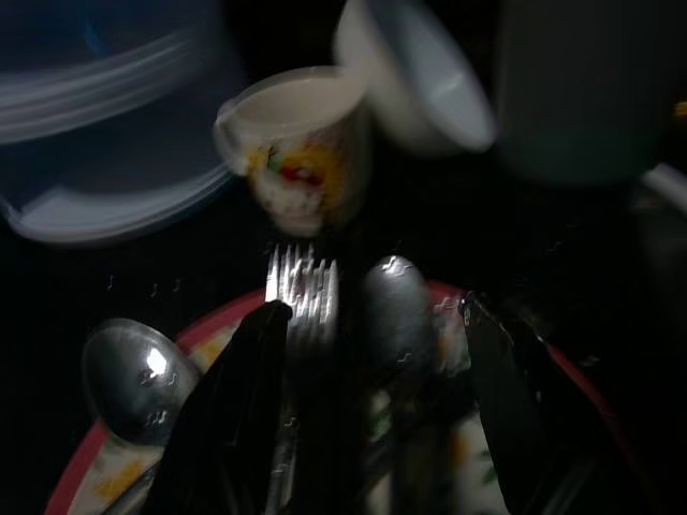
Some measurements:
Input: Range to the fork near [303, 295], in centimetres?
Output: Roughly 20.3 cm
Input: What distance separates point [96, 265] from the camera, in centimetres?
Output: Roughly 32.3 cm
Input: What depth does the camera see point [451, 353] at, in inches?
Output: Roughly 7.3 in
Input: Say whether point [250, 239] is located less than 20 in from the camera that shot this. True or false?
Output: True
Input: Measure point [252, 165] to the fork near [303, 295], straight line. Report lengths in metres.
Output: Roughly 0.113 m
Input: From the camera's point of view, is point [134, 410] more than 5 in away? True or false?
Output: True
